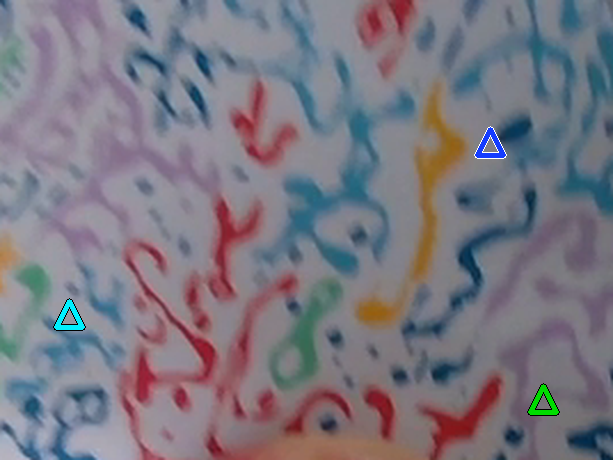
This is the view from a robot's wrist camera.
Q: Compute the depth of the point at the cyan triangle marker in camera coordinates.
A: 167 mm from the camera.
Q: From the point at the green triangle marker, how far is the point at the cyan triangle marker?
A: It comes to 87 mm.
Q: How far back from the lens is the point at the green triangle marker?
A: About 154 mm.
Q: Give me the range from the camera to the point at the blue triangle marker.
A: The depth is 158 mm.
